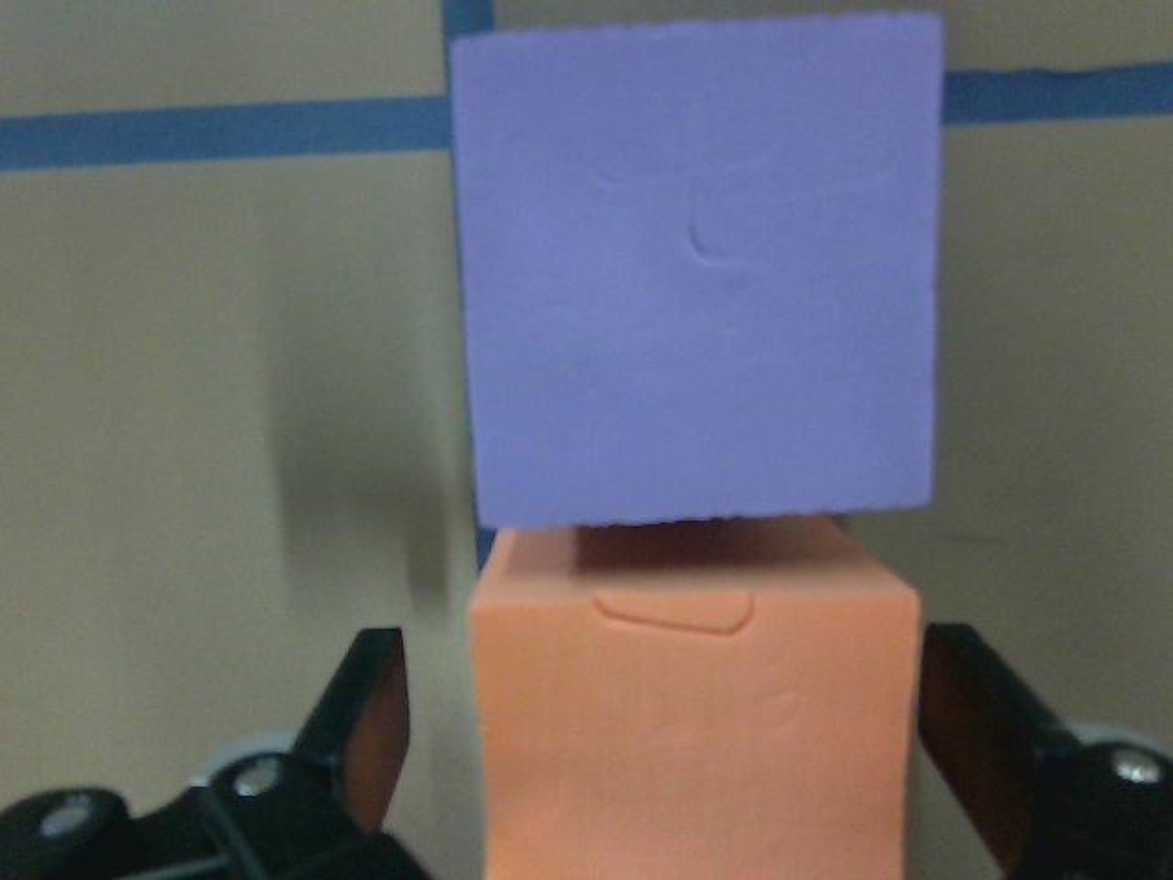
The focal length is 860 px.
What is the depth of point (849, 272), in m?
0.10
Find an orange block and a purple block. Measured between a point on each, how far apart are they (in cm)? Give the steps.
Orange block: pixel (693, 686), depth ~ 11.4 cm
Purple block: pixel (699, 202), depth ~ 10.3 cm
Gap in the image plane ~ 6.1 cm
Depth gap = 11.4 - 10.3 = 1.1 cm
Straight-line distance = sqrt(gap in the image plane**2 + depth gap**2) = sqrt(6.1**2 + 1.1**2) = 6.2 cm
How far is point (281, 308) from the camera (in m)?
0.17
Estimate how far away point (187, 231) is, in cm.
16.5
